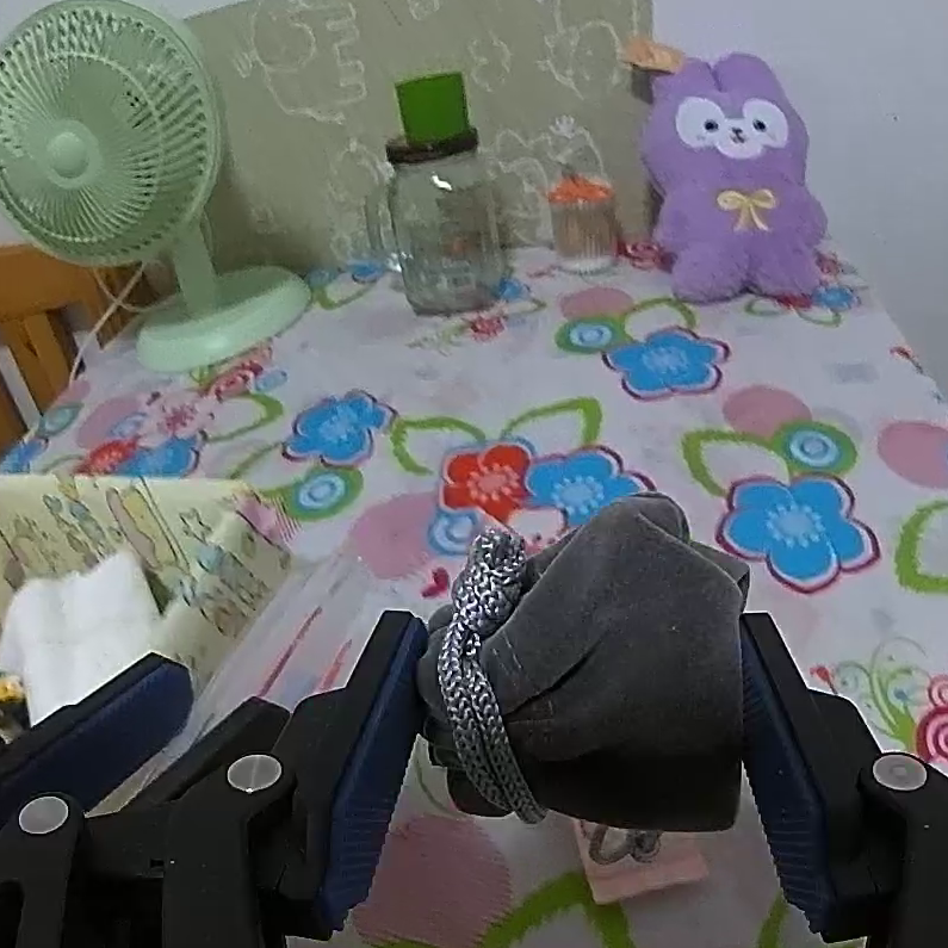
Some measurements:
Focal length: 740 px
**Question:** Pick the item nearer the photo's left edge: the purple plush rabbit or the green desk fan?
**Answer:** The green desk fan.

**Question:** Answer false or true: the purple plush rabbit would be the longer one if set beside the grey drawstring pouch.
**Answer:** True.

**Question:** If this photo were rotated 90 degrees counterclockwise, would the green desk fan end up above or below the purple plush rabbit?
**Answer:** Below.

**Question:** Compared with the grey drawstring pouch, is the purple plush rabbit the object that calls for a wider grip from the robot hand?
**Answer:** Yes.

